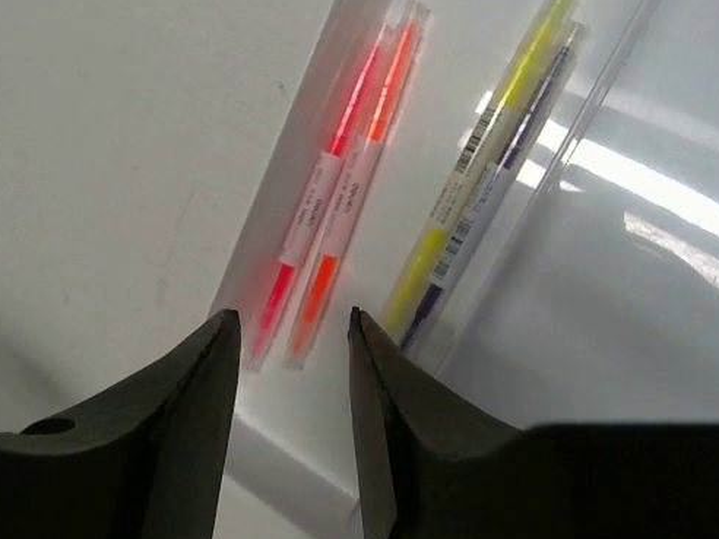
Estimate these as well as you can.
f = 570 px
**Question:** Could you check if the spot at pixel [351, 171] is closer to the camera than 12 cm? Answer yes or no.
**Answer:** no

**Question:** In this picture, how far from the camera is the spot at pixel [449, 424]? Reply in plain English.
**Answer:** It's about 7.9 cm away.

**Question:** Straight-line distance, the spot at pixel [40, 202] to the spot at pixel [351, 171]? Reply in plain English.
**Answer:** Estimated: 18.4 cm.

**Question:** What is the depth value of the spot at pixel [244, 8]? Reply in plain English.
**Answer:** 24.7 cm, roughly.

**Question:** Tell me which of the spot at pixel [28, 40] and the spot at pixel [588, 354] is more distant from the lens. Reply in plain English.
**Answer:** The spot at pixel [28, 40] sits farther back.

